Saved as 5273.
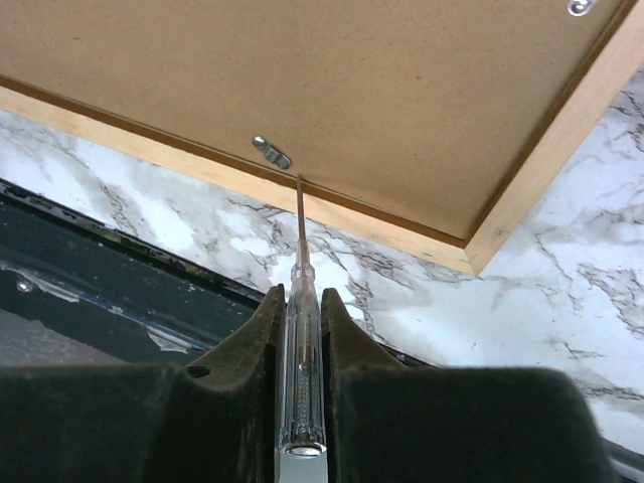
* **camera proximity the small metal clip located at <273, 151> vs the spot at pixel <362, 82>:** the spot at pixel <362, 82>
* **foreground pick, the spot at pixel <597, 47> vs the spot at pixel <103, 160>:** the spot at pixel <597, 47>
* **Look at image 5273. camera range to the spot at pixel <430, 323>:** 261 millimeters
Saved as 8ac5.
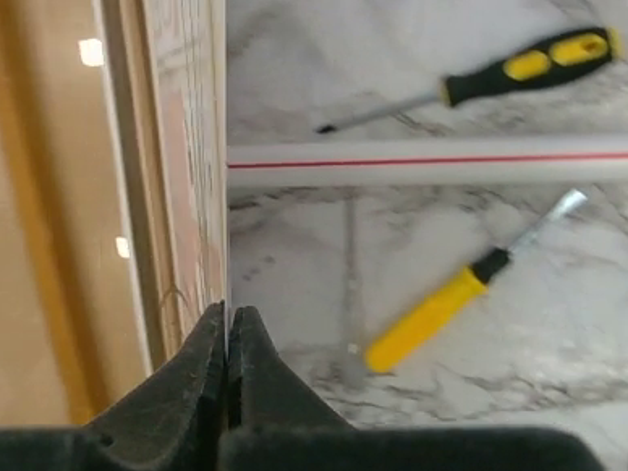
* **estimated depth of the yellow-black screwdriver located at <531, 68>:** 318 millimeters
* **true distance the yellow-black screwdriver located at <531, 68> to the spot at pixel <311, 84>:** 121 millimeters
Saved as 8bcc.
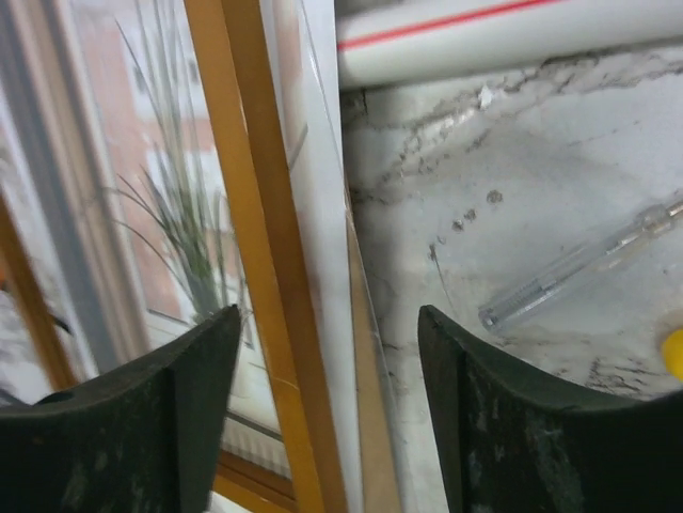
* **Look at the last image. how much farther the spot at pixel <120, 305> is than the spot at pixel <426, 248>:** 122 millimeters
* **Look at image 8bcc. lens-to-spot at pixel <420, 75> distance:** 152 millimeters
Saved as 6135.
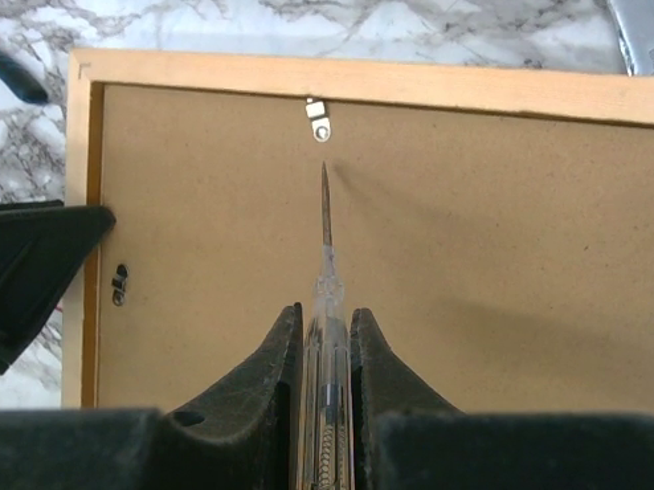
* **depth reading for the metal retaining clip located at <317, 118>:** 213 millimeters
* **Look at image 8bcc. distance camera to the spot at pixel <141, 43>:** 202 millimeters
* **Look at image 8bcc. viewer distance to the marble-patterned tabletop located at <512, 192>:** 159 millimeters
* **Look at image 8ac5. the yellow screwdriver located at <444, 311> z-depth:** 355 millimeters
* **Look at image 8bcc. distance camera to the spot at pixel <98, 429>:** 64 millimeters
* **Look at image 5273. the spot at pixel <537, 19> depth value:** 146 millimeters
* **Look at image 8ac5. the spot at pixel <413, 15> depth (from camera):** 351 millimeters
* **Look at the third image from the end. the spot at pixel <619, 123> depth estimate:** 332 millimeters
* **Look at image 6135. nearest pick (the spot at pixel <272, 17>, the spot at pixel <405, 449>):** the spot at pixel <405, 449>
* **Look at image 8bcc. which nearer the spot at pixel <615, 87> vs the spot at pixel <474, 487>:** the spot at pixel <474, 487>
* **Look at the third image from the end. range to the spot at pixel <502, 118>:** 346 millimeters
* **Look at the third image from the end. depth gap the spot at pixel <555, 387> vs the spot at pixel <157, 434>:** 285 millimeters
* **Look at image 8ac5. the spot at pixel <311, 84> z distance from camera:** 372 millimeters
